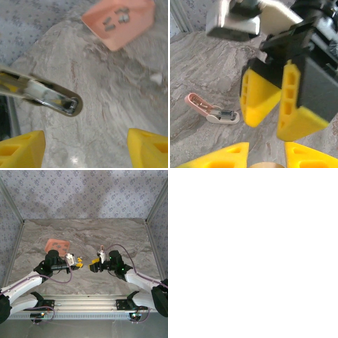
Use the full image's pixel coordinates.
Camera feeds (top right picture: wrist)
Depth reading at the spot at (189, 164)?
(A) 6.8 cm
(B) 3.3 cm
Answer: (A)
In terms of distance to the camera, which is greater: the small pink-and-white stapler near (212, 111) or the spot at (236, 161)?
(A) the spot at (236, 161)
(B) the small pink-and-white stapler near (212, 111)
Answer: (B)
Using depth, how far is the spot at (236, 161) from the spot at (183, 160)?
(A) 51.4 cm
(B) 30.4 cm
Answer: (B)
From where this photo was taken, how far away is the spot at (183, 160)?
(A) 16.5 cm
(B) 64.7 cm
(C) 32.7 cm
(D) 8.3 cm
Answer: (C)
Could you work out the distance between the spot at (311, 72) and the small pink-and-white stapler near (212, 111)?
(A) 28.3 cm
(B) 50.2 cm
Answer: (A)
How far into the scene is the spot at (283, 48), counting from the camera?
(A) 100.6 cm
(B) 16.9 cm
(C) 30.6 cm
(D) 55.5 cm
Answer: (B)
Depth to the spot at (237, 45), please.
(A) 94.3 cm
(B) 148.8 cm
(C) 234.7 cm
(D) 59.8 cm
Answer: (D)
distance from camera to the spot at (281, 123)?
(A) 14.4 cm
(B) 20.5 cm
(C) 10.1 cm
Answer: (A)
